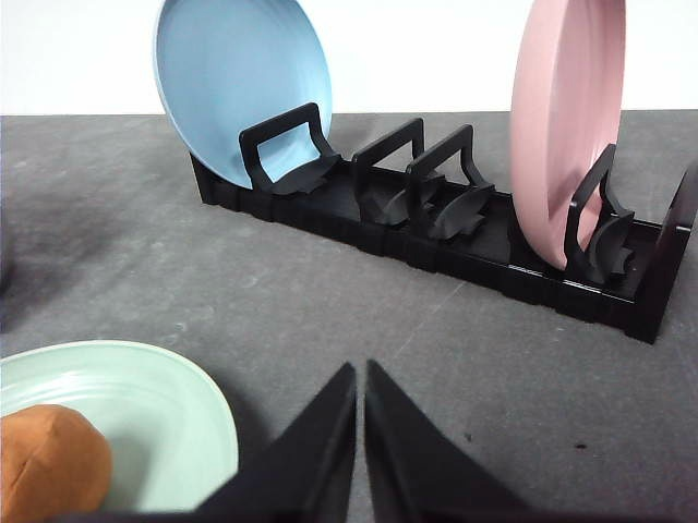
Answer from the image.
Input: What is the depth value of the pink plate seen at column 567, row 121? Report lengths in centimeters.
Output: About 36.2 centimeters
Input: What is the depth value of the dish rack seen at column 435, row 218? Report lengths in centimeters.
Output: About 40.5 centimeters
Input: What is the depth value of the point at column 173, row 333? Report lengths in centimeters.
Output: About 32.7 centimeters
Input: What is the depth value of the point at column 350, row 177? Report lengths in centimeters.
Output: About 50.9 centimeters
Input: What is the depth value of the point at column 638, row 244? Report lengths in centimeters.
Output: About 36.9 centimeters
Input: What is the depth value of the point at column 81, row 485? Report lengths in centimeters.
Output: About 20.3 centimeters
